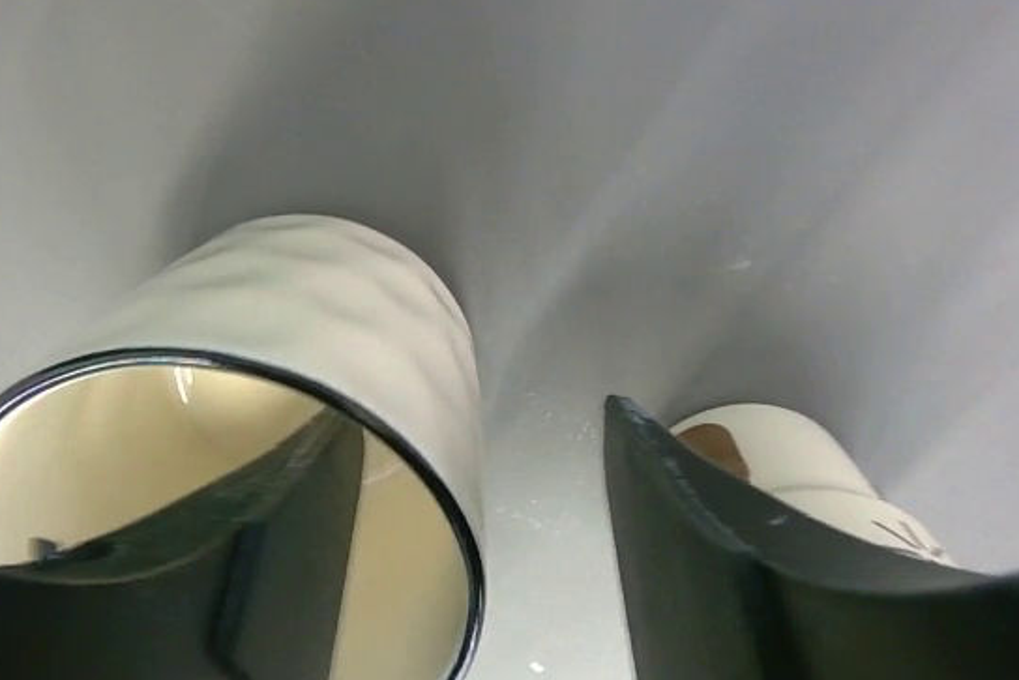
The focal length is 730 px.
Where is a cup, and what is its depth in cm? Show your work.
Location: (776, 450)
Edges: (705, 410), (930, 533)
Apparent size = √((930 − 705)² + (533 − 410)²) = 256 px
Actual size ≈ 6.0 cm
Distance = focal length × actual size ÷ apparent size = 730 × 6.0 ÷ 256 = 17.1 cm
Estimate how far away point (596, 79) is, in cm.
16.6
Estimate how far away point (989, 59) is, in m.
0.16
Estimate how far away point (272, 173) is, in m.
0.18
